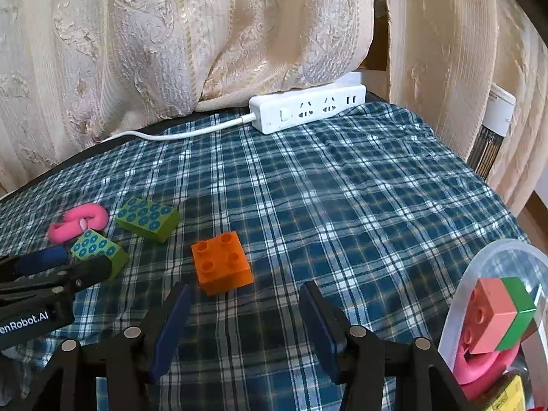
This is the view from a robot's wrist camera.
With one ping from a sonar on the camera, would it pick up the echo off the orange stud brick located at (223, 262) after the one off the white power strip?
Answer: no
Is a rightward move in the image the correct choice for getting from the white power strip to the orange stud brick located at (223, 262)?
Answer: no
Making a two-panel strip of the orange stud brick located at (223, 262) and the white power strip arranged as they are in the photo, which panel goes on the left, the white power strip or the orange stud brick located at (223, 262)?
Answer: the orange stud brick
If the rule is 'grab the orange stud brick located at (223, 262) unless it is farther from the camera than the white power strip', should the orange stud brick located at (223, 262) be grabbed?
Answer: yes
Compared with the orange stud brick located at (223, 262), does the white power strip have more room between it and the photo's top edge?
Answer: no
